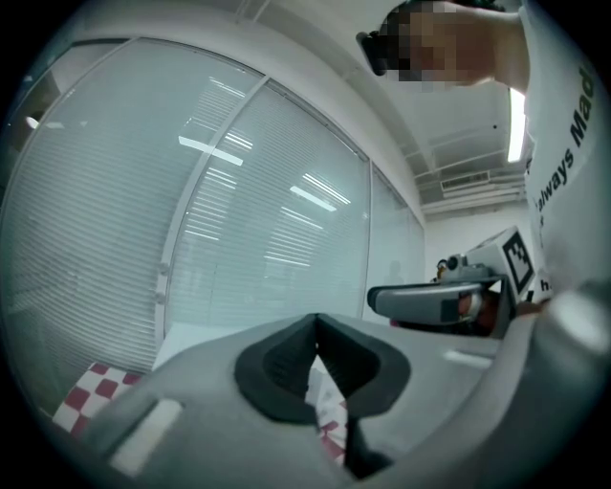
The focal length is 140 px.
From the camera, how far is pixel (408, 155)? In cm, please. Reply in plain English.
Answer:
The distance between the camera and pixel (408, 155) comes out to 213 centimeters.
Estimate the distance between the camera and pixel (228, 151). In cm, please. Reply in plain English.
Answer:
In camera coordinates, pixel (228, 151) has a depth of 53 centimeters.
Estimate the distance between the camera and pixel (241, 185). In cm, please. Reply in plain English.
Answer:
The range from the camera to pixel (241, 185) is 57 centimeters.
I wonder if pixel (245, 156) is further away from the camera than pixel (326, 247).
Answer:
No.
